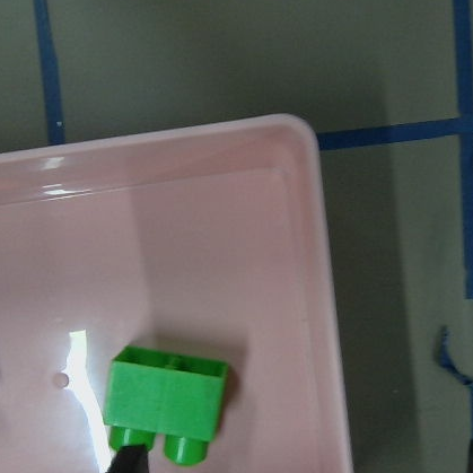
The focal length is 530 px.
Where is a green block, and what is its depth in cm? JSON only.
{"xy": [159, 394], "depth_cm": 29.0}
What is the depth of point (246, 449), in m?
0.33
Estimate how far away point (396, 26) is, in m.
0.30
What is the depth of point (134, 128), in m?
0.31
